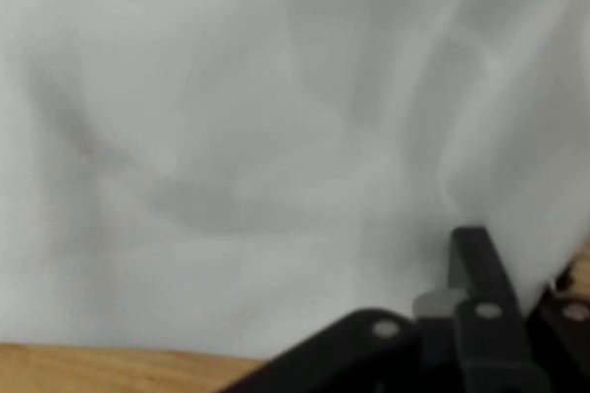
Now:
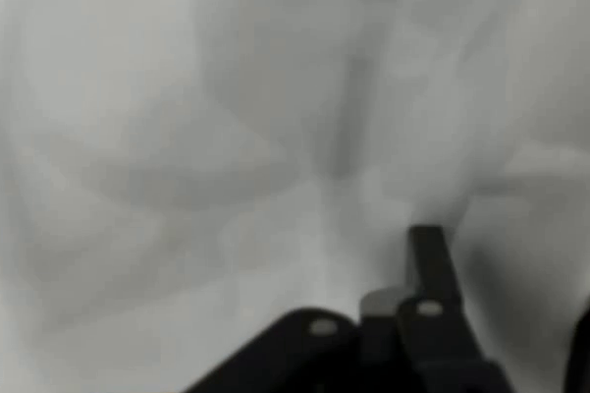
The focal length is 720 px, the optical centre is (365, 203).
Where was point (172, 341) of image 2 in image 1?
[190, 319]
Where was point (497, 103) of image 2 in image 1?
[540, 111]
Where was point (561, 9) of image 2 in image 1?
out of view
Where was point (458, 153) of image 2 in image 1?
[497, 157]
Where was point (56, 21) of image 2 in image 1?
out of view
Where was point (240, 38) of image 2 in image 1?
[306, 23]
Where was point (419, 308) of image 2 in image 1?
on the gripper
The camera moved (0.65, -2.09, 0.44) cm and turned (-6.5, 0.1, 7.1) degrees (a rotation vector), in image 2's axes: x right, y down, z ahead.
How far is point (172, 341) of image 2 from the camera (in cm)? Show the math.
Match in image 1: (190, 319)
Lens distortion: small
With the camera's turn undone = (190, 319) rotated by (6.5, -0.1, -7.1) degrees = (201, 257)
Disparity in y = 257 − 341 = -84 px
Pixels from centre = 257 − 203 = 54 px
Depth = (focal length × move down − pixels from centre × move ahead) / disparity = (720 × (-2.09) − 54 × 0.44) / (-84) = (-1504.8 − 23.76) / (-84) = -1528.56 / (-84) = 18.2 cm
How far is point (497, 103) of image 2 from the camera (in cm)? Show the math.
Match in image 1: (540, 111)
Lens distortion: small
With the camera's turn undone = (540, 111) rotated by (6.5, -0.1, -7.1) degrees = (525, 5)
Disparity in y = 5 − 103 = -98 px
Pixels from centre = 5 − 203 = -198 px
Depth = (focal length × move down − pixels from centre × move ahead) / disparity = (720 × (-2.09) − (-198) × 0.44) / (-98) = (-1504.8 − (-87.12)) / (-98) = -1417.68 / (-98) = 14.5 cm
